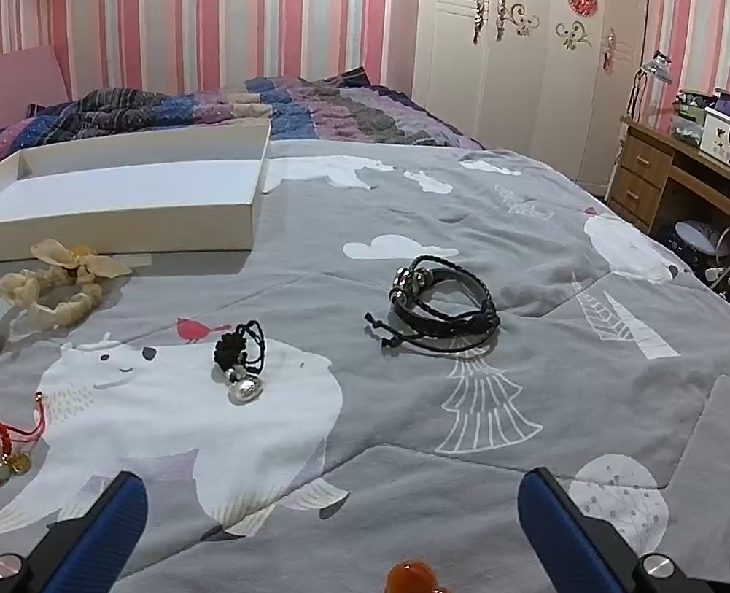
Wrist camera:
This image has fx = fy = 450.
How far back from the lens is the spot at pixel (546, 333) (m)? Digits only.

0.258

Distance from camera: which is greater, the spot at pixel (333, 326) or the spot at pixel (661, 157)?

spot at pixel (661, 157)

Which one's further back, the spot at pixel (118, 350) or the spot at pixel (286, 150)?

spot at pixel (286, 150)

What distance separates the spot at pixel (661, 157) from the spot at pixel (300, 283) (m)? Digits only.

2.315

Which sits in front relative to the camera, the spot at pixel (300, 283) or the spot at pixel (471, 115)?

spot at pixel (300, 283)

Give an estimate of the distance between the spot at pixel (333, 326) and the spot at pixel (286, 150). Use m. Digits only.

0.335

